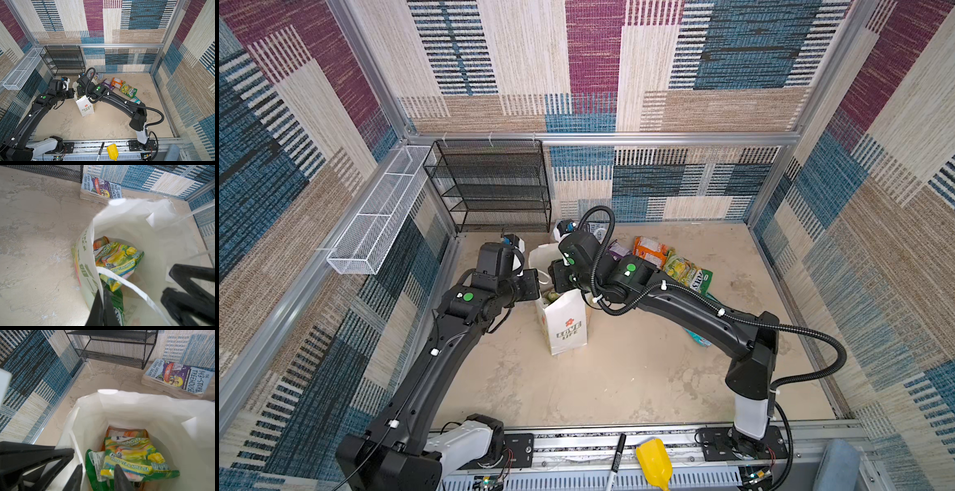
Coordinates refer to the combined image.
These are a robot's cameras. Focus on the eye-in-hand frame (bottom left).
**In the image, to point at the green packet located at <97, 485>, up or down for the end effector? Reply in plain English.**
Nudge it down.

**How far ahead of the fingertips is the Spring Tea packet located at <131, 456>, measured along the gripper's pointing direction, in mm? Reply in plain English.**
Estimated 80 mm.

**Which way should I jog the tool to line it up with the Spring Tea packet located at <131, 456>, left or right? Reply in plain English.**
I'd say right.

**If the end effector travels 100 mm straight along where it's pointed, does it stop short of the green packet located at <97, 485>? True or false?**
False.

